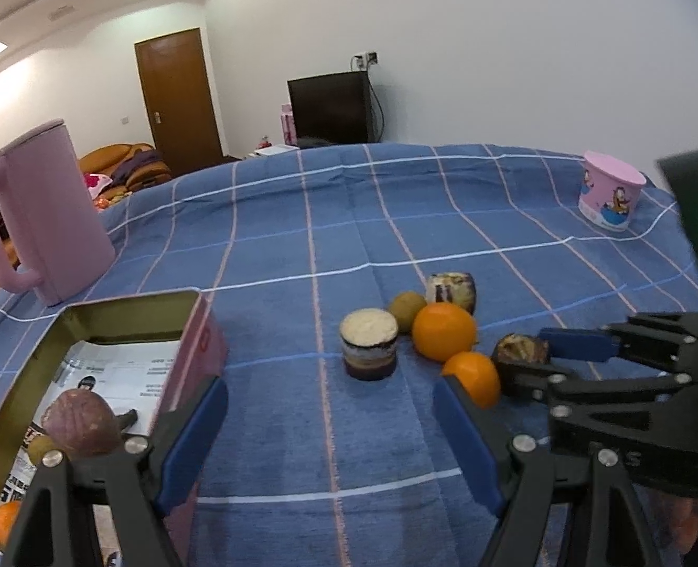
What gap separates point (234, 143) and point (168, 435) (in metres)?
4.244

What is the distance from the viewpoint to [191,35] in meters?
2.849

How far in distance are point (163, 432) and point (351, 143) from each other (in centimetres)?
177.4

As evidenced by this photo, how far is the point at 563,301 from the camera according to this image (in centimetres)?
22.2

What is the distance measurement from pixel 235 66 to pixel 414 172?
11.261ft

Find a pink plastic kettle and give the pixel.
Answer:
(45, 215)

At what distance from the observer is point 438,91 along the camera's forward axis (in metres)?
1.207

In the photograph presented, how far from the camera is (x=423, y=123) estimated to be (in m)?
1.373

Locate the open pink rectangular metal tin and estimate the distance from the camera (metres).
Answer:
(192, 356), 0.155 metres

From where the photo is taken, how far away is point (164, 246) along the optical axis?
1.143 ft

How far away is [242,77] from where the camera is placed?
270.8cm

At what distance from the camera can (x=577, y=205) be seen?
1.252 feet

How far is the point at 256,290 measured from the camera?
263 mm

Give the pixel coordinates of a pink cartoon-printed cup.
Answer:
(611, 196)

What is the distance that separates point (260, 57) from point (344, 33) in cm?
125.8

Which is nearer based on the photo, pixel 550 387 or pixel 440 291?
pixel 550 387

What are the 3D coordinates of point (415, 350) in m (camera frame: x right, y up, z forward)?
(0.043, -0.043, 0.199)

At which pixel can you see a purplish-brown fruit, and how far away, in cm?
(82,422), 11.0 cm

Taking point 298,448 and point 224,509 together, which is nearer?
point 224,509

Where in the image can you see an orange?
(6, 521)

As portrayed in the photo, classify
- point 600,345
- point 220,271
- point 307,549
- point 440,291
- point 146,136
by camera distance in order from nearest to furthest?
point 307,549 < point 600,345 < point 440,291 < point 220,271 < point 146,136

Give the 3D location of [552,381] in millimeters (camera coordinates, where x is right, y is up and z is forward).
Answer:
(90, -42, 115)
